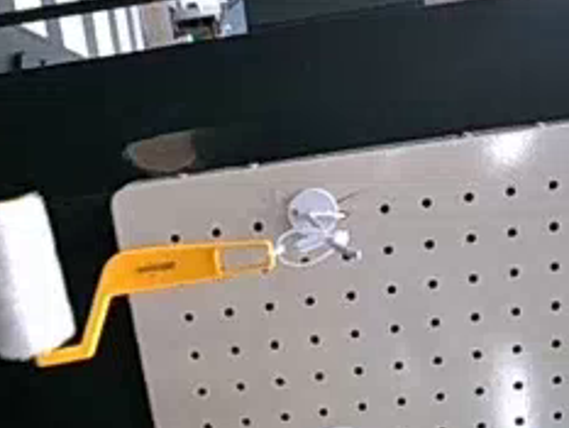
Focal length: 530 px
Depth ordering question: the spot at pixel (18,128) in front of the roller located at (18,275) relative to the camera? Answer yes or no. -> No
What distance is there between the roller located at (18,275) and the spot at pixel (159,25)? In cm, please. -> 509.0 centimetres
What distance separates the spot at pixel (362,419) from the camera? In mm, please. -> 392 millimetres
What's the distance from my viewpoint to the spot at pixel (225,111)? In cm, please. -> 39.9 centimetres
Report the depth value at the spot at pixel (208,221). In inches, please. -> 14.2 inches
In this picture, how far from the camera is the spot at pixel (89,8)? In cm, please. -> 241.1 centimetres
